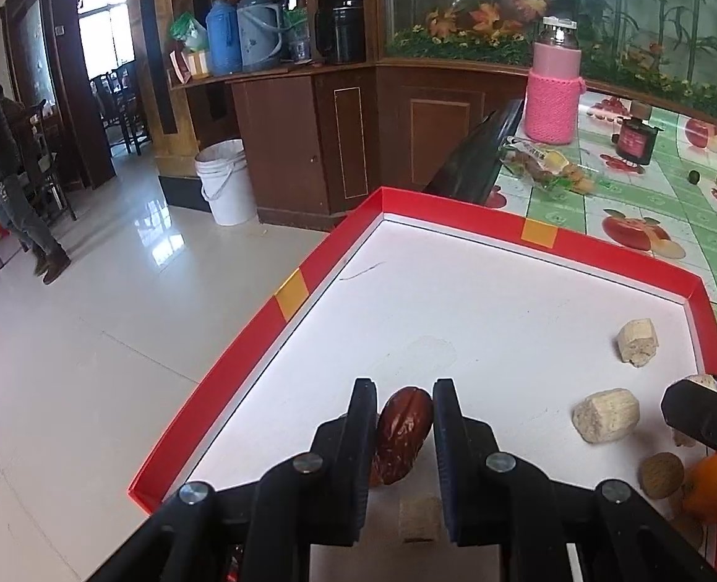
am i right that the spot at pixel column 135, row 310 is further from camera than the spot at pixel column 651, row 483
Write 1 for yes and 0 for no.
1
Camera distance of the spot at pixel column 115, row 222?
2.10 m.
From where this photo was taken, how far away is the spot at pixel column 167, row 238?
1.84 m.
